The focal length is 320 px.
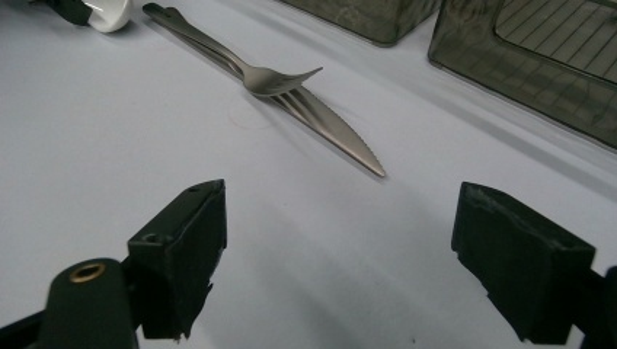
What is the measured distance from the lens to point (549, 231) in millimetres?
65

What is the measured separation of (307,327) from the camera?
0.12m

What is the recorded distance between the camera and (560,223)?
138 millimetres

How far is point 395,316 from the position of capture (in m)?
0.12

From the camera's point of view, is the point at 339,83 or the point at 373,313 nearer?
the point at 373,313

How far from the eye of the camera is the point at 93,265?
0.06m

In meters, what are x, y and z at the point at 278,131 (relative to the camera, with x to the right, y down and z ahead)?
(-0.017, -0.024, 0.180)

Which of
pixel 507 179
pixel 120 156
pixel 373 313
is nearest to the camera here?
pixel 373 313

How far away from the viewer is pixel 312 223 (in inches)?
5.74

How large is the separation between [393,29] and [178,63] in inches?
5.94

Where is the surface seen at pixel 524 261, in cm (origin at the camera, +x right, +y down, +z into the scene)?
(4.6, 1.9, 6.7)

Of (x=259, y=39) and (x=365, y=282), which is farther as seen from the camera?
(x=259, y=39)

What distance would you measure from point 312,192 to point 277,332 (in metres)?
0.06

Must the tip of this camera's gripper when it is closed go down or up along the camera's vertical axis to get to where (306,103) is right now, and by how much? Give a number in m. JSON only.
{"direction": "up", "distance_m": 0.048}

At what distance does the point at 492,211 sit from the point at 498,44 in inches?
5.26

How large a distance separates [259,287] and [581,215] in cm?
14.5

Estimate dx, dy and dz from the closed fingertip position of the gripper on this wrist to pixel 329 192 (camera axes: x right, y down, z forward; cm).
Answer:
(0.2, 0.2, 4.3)

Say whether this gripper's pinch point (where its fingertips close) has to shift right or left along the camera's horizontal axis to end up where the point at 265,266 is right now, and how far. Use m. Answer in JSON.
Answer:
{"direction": "left", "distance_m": 0.027}

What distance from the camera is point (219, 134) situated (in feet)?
0.60

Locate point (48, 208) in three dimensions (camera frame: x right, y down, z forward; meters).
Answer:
(-0.132, 0.017, 0.159)

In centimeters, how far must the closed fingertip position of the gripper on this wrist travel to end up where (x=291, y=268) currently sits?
4.3

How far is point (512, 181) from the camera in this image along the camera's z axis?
5.98 inches

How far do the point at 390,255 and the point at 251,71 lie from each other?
0.14m

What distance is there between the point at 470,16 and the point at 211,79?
6.30 inches

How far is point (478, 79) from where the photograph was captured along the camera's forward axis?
190 mm

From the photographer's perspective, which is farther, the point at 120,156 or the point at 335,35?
the point at 335,35

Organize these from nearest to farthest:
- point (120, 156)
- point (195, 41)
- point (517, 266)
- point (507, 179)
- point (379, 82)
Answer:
point (517, 266)
point (507, 179)
point (120, 156)
point (379, 82)
point (195, 41)
